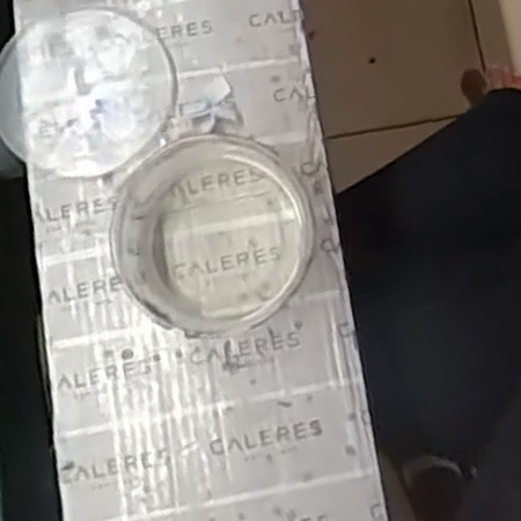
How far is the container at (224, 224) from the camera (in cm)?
53.3
